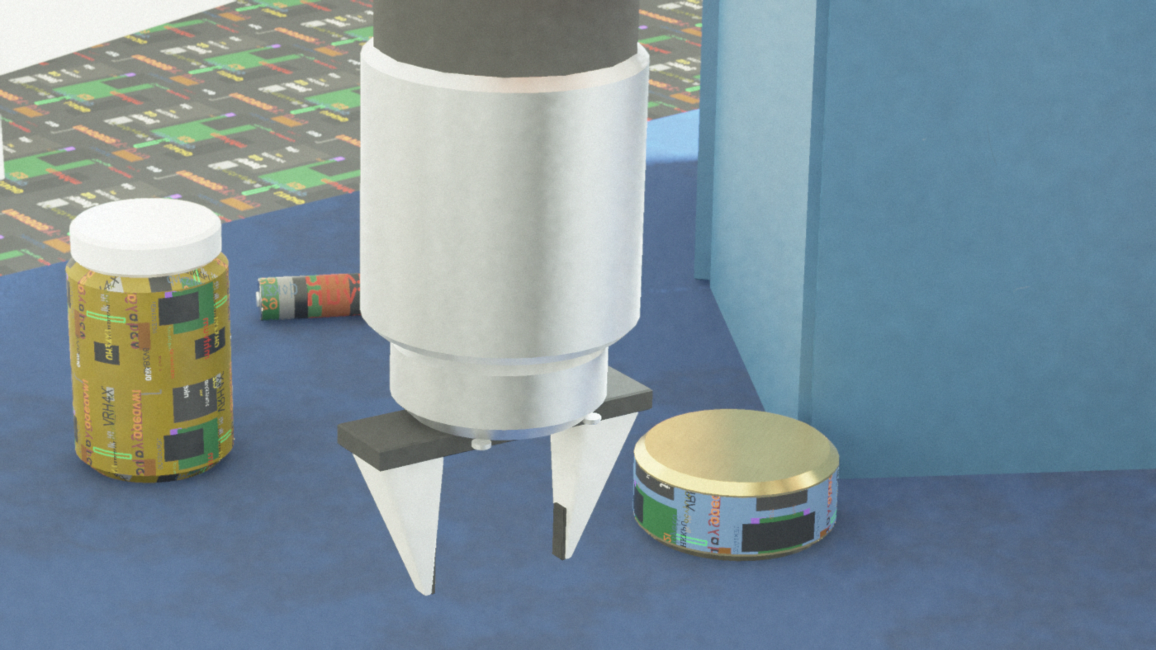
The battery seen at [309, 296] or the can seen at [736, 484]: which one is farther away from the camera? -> the battery
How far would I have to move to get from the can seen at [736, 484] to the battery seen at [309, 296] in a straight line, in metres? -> 0.33 m
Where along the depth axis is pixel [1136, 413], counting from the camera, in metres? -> 1.25 m
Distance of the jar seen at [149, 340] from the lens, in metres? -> 1.20 m
